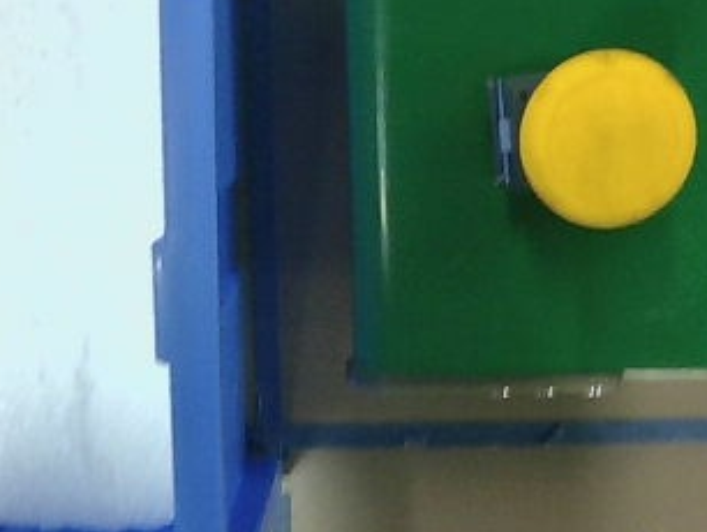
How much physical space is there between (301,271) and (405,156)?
0.097m

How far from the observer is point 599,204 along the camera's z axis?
267mm

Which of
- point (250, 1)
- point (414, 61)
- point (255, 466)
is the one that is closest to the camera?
point (414, 61)

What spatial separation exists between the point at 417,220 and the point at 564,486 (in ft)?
0.497

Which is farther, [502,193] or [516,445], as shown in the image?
[516,445]

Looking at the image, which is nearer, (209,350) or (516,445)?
(209,350)

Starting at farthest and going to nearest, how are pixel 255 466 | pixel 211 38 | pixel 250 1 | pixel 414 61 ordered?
pixel 255 466, pixel 250 1, pixel 414 61, pixel 211 38

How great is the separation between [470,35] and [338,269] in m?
0.121

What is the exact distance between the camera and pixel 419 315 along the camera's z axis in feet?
1.026

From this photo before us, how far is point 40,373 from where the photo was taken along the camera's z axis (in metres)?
0.380

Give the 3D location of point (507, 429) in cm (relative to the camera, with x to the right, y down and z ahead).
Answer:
(5.8, 6.1, 40.1)

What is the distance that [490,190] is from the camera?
12.02 inches

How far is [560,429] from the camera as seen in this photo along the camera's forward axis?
40.0 centimetres

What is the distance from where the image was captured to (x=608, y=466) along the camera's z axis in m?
0.404

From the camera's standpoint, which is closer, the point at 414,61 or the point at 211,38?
the point at 211,38

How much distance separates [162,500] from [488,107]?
17.7 centimetres

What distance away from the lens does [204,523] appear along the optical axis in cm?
26.1

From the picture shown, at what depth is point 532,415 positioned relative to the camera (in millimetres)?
399

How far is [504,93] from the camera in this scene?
29.3 centimetres

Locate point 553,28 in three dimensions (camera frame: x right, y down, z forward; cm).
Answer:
(5.5, -6.6, 29.2)

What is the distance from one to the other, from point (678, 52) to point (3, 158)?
0.220 meters

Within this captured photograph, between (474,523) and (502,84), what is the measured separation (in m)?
0.190

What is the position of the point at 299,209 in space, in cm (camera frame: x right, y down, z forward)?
(-1.9, -2.0, 38.4)
